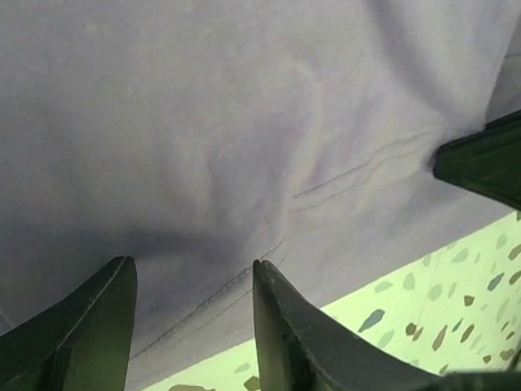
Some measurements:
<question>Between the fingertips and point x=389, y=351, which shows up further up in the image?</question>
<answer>The fingertips.</answer>
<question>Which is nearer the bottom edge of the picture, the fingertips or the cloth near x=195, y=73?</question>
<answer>The fingertips.</answer>
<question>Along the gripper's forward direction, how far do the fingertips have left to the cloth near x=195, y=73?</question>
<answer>4.3 centimetres.</answer>
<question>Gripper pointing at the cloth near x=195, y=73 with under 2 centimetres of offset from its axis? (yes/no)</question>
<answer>No.</answer>
